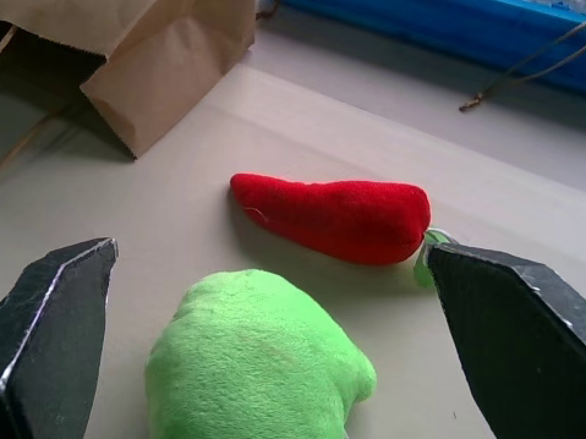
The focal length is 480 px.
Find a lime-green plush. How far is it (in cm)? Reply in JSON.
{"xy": [256, 377], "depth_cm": 14.4}
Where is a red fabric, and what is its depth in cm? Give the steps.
Pixel: (359, 221)
Endpoints: (249, 215), (427, 226)
Apparent size = sqrt((427 - 249)**2 + (226 - 215)**2) = 178 px
Real size ~ 8.6 cm
Distance = focal length * real size / apparent size = 480 * 8.6 / 178 = 23.2 cm
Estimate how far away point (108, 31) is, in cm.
24.5
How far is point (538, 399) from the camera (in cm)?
7.0
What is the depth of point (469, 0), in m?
0.342
